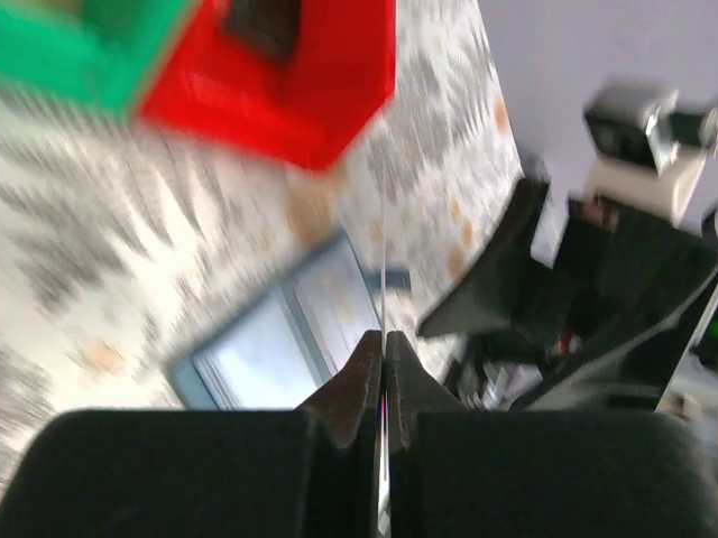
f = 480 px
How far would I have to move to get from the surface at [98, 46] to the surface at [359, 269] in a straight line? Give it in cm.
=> Around 20.6 centimetres.
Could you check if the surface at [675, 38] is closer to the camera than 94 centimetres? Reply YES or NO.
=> YES.
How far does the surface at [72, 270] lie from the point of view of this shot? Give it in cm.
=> Maybe 21.5 centimetres.
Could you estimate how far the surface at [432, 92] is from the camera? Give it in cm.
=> Looks like 44.6 centimetres.
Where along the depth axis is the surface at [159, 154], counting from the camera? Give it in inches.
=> 9.6 inches.
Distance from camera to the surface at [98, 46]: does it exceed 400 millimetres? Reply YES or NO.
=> NO.
